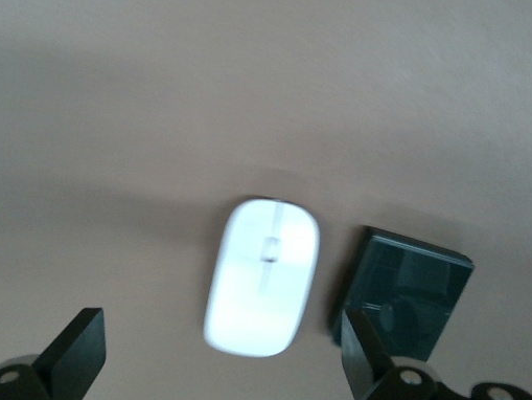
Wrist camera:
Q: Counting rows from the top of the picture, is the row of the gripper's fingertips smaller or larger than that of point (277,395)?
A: smaller
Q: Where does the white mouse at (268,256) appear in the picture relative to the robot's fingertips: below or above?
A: above
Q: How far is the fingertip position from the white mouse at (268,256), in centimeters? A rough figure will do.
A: roughly 8 cm
